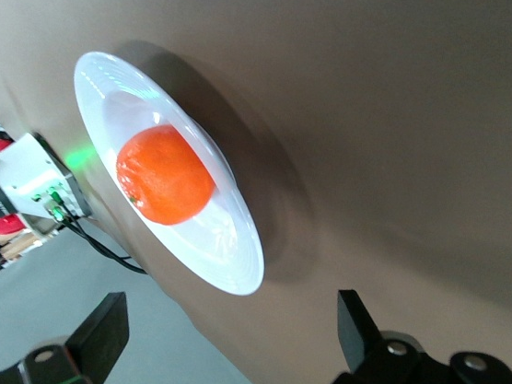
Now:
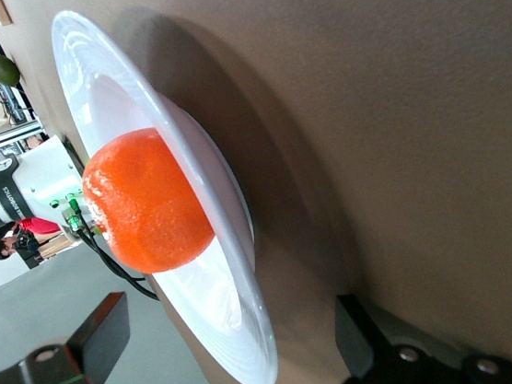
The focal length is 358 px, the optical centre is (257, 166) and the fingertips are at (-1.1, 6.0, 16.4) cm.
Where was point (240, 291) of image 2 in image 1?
[237, 223]
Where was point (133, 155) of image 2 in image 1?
[157, 145]
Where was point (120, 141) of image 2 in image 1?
[144, 135]
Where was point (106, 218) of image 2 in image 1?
[141, 189]
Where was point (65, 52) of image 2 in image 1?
[89, 78]
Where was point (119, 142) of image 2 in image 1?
[144, 136]
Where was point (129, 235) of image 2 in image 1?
[160, 198]
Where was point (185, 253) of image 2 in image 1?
[196, 207]
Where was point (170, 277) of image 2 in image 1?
[173, 236]
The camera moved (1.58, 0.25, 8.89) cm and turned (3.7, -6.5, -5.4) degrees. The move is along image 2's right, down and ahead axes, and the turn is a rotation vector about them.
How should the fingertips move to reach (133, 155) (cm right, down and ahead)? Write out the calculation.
In image 1: (157, 145)
Lens distortion: small
Corrected for the turn = (157, 145) rotated by (-3.7, 6.5, 5.4) degrees = (201, 161)
Disparity in x = 201 - 133 = 68 px
Pixels from centre = 201 - 257 = -56 px
Depth = (focal length * move right - pixels from centre * move ahead) / disparity = (358 * 1.58 - (-56) * 8.89) / 68 = (565.64 - (-497.84)) / 68 = 1063.48 / 68 = 15.6 cm
Right of the camera = (x - centre x) * depth / focal length = (133 - 257) * 15.6 / 358 = -5.4 cm
Down from the camera = (y - centre y) * depth / focal length = (155 - 166) * 15.6 / 358 = -0.5 cm
From the fingertips = (right, down, depth) - fingertips = (-5.4, -0.5, 15.6) - (-1.1, 6.0, 16.4) = (-4.3, -6.5, -0.8) cm
Would the fingertips close on that exact spot? no
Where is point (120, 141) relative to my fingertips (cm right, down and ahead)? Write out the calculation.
In image 1: (144, 135)
Lens distortion: small
Corrected for the turn = (144, 135) rotated by (-3.7, 6.5, 5.4) degrees = (190, 150)
Disparity in x = 190 - 120 = 70 px
Pixels from centre = 190 - 257 = -67 px
Depth = (focal length * move right - pixels from centre * move ahead) / disparity = (358 * 1.58 - (-67) * 8.89) / 70 = (565.64 - (-595.63)) / 70 = 1161.27 / 70 = 16.6 cm
Right of the camera = (x - centre x) * depth / focal length = (120 - 257) * 16.6 / 358 = -6.4 cm
Down from the camera = (y - centre y) * depth / focal length = (141 - 166) * 16.6 / 358 = -1.2 cm
From the fingertips = (right, down, depth) - fingertips = (-6.4, -1.2, 16.6) - (-1.1, 6.0, 16.4) = (-5.3, -7.2, 0.2) cm
Would the fingertips close on that exact spot? no
